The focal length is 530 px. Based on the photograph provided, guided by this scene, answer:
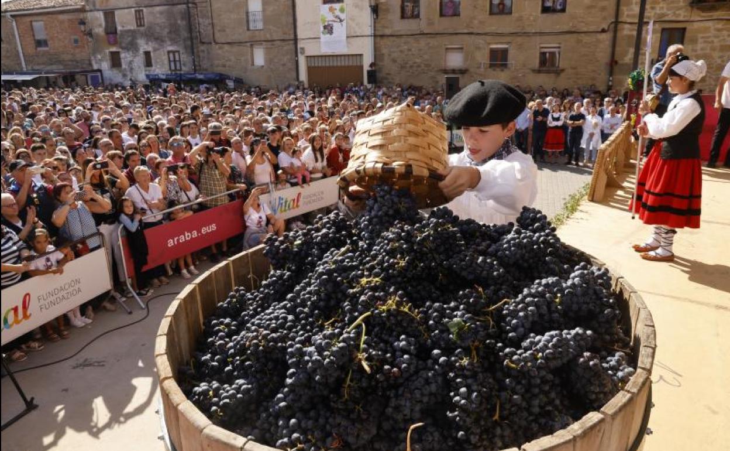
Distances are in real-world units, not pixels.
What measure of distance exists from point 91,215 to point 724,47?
80.2 feet

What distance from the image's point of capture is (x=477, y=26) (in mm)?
25266

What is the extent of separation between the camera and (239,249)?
809 cm

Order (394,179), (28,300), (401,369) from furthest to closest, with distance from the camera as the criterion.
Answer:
(28,300) → (394,179) → (401,369)

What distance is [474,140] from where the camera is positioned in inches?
119

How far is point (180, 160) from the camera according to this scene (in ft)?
26.9

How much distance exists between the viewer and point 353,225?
8.93 feet

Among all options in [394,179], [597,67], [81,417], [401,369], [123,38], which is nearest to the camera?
[401,369]

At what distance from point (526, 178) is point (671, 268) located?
14.0 ft

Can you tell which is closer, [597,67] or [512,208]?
[512,208]

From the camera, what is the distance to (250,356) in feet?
6.91

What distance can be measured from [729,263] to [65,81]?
4082 centimetres

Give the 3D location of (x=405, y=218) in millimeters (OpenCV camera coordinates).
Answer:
(188, -32, 2488)

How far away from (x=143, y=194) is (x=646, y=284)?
6.04 metres

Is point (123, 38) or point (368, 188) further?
point (123, 38)

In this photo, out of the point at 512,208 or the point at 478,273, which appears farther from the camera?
the point at 512,208

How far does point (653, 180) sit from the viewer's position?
6.16 metres

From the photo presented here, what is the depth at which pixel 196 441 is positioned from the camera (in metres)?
1.85

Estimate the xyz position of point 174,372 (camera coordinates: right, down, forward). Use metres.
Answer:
(-0.81, 0.63, 2.26)

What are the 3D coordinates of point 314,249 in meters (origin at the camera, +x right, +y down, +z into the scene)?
(-0.25, 0.12, 2.61)

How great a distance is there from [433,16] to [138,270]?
22.8 metres

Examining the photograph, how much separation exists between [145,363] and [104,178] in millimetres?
2704

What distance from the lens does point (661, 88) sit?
26.4ft
